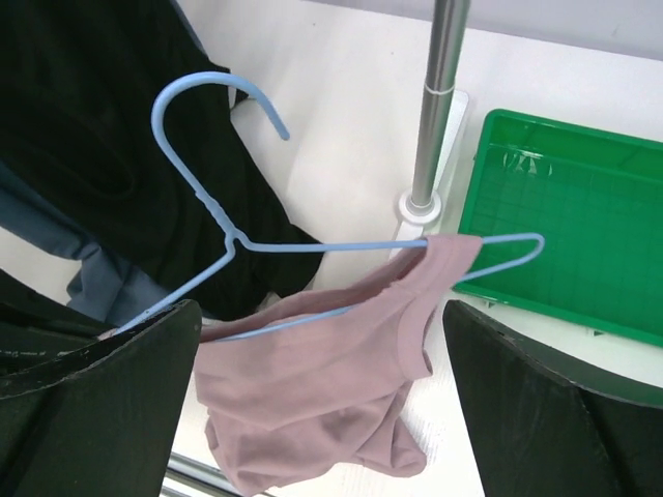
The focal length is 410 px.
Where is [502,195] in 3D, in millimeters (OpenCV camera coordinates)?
(231, -77, 545)

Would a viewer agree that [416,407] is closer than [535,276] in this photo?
Yes

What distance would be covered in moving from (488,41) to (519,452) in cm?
67.6

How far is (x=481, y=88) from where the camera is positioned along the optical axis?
1.960 feet

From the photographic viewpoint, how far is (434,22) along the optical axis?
25.7cm

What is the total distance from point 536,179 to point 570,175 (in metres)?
0.046

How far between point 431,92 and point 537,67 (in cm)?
40.1

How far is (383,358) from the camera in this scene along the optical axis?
0.375 metres

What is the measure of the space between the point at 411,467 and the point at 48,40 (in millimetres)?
543

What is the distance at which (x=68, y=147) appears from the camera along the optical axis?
408mm

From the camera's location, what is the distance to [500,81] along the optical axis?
0.598 m

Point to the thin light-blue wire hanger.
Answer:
[218,217]

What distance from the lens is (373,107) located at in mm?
605

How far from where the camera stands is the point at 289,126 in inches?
23.94

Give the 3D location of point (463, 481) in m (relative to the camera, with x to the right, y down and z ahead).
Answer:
(0.148, 0.258, 0.451)

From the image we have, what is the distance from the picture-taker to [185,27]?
1.436 feet

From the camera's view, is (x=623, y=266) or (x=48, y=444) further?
(x=623, y=266)

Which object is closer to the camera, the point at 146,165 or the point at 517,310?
the point at 146,165
